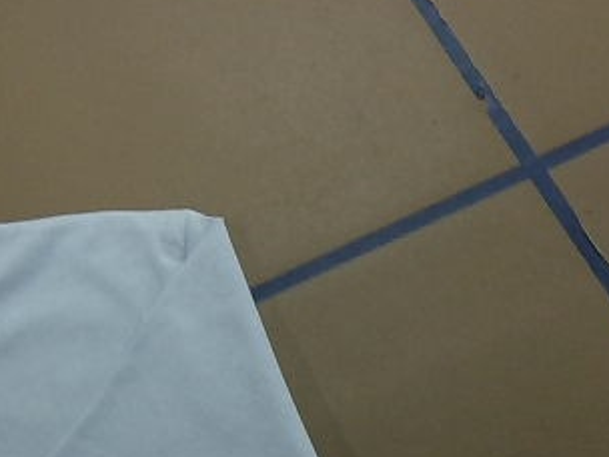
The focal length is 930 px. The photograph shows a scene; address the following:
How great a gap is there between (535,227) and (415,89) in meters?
0.112

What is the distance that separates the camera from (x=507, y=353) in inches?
18.22

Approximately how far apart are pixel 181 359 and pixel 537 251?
0.638ft

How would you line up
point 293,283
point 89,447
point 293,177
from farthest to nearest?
point 293,177, point 293,283, point 89,447

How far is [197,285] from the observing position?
49.6 cm

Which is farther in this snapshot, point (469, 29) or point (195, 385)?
point (469, 29)

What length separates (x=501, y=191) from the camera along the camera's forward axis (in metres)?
0.508

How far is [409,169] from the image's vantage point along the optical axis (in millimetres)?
522

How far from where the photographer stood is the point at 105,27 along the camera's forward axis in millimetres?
600

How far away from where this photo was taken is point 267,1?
595 mm

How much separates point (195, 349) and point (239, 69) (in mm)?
184

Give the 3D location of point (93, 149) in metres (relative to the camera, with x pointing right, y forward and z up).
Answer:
(-0.125, 0.554, 0.047)

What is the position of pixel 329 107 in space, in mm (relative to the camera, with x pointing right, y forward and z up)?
(14, 550, 70)

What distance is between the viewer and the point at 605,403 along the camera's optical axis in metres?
0.444

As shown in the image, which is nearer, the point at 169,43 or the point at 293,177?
the point at 293,177

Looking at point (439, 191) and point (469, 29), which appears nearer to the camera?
point (439, 191)

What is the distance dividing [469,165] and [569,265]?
0.262ft

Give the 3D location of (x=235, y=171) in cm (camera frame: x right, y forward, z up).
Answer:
(-4.0, 53.5, 3.2)

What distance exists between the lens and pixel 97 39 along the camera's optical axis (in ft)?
1.954

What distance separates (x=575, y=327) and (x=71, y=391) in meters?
0.261

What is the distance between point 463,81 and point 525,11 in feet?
0.203

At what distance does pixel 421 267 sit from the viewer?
491 mm

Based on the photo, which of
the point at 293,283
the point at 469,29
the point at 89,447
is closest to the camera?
the point at 89,447
